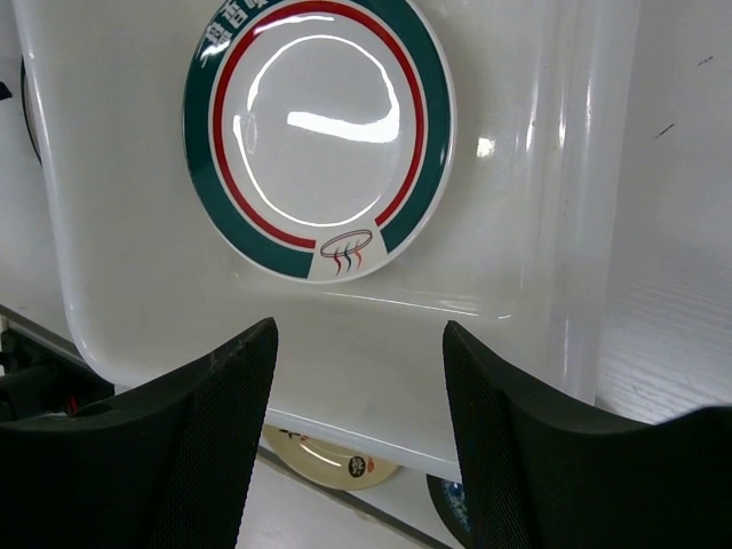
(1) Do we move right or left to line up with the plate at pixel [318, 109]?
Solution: Hmm, left.
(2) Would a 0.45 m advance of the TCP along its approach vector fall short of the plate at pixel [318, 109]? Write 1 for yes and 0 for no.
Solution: 0
